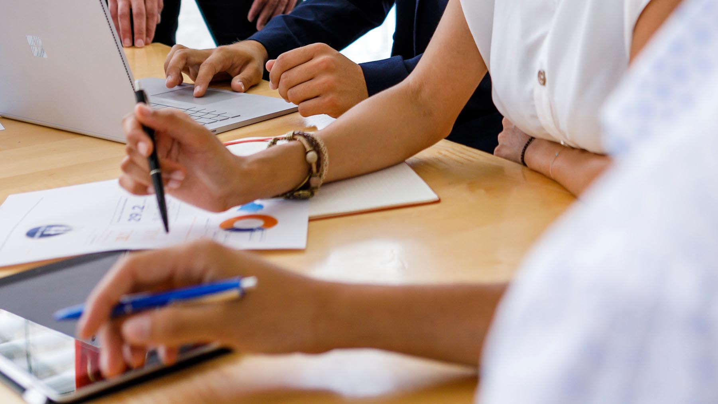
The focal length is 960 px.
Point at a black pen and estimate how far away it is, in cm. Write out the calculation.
Location: (154, 161)
Opposite edges: (138, 80), (168, 231)
Apparent span = √((168 - 138)² + (231 - 80)²) = 154 px
True span ≈ 13.2 cm
Distance from the camera = focal length · true span / apparent span = 960 · 13.2 / 154 = 82.3 cm
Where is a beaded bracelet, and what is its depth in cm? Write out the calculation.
Location: (311, 161)
Opposite edges: (303, 131), (311, 197)
Apparent span = √((311 - 303)² + (197 - 131)²) = 66 px
True span ≈ 6.4 cm
Distance from the camera = focal length · true span / apparent span = 960 · 6.4 / 66 = 93.1 cm
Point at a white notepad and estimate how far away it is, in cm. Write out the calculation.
Location: (361, 190)
Opposite edges: (227, 148), (437, 200)
Apparent span = √((437 - 227)² + (200 - 148)²) = 216 px
True span ≈ 20.9 cm
Distance from the camera = focal length · true span / apparent span = 960 · 20.9 / 216 = 92.9 cm
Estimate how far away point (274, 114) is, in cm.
119.8
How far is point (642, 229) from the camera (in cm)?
45.7
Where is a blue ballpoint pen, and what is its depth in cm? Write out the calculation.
Location: (170, 298)
Opposite edges: (54, 316), (256, 283)
Apparent span = √((256 - 54)² + (316 - 283)²) = 205 px
True span ≈ 13.0 cm
Distance from the camera = focal length · true span / apparent span = 960 · 13.0 / 205 = 60.9 cm
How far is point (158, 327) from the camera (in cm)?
59.8
